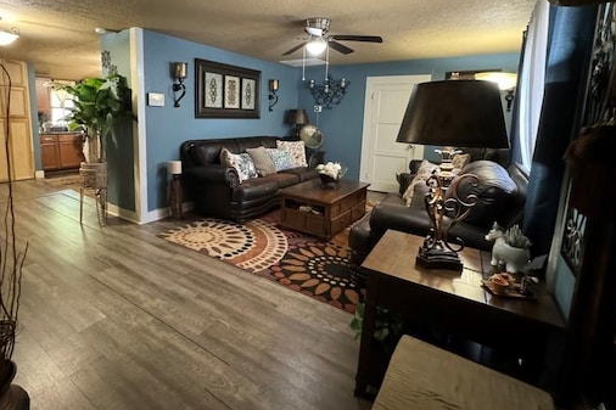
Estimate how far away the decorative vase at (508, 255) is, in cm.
123.3
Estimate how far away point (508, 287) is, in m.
1.174
